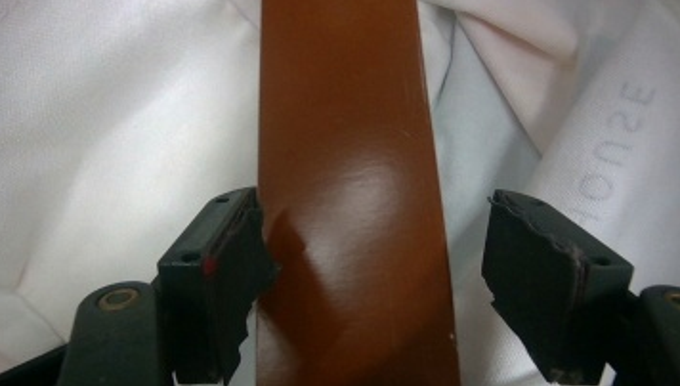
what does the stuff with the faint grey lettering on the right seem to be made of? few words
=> woven cloth
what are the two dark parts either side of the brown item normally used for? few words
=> gripping and holding objects
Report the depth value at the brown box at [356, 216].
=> 110 millimetres
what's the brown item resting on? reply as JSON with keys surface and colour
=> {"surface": "rumpled fabric", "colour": "white"}
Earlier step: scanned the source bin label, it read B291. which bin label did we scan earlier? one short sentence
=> The source bin label read B291.
